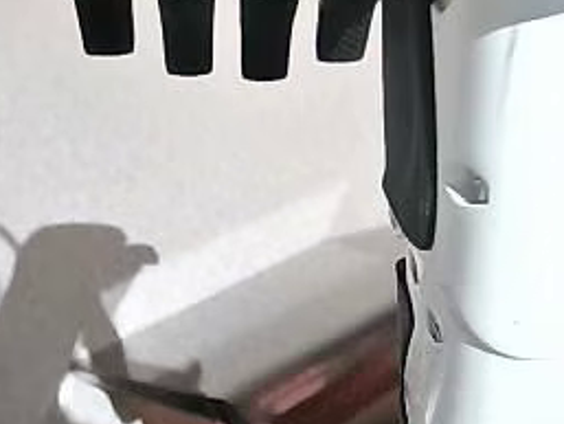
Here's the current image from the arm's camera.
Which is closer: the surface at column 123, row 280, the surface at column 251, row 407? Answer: the surface at column 251, row 407
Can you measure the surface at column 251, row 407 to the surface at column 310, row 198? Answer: 0.438 m
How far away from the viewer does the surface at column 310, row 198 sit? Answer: 0.681 m
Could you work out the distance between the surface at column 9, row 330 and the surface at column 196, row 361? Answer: 0.151 m
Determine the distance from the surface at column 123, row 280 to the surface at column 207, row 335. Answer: 0.084 m
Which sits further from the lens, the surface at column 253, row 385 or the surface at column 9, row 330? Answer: the surface at column 9, row 330
